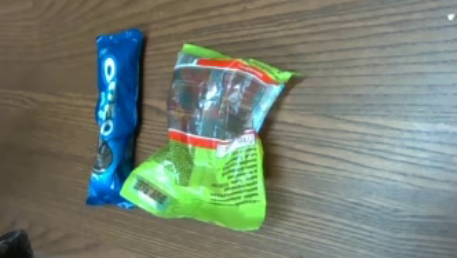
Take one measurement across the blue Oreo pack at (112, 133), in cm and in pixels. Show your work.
Real size ≈ 18.5 cm
Edge pixels: (108, 203), (120, 33)
Apparent size = √((120 − 108)² + (203 − 33)²) = 170 px
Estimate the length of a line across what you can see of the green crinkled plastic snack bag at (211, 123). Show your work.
Real size ≈ 15.1 cm
Edge pixels: (189, 217), (227, 56)
Apparent size = √((227 − 189)² + (217 − 56)²) = 165 px
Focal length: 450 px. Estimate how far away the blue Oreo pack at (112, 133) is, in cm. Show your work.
Distance from the camera = focal length × real size / apparent size = 450 × 18.5 / 170 = 49.0 cm
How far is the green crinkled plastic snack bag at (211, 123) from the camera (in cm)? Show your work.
Distance from the camera = focal length × real size / apparent size = 450 × 15.1 / 165 = 41.2 cm
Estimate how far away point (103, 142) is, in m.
0.47
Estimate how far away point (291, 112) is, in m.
0.42
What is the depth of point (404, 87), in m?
0.38
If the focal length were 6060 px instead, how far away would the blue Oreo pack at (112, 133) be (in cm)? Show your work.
Distance from the camera = focal length × real size / apparent size = 6060 × 18.5 / 170 = 659.5 cm
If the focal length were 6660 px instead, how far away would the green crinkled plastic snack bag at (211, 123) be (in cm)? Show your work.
Distance from the camera = focal length × real size / apparent size = 6660 × 15.1 / 165 = 609.5 cm
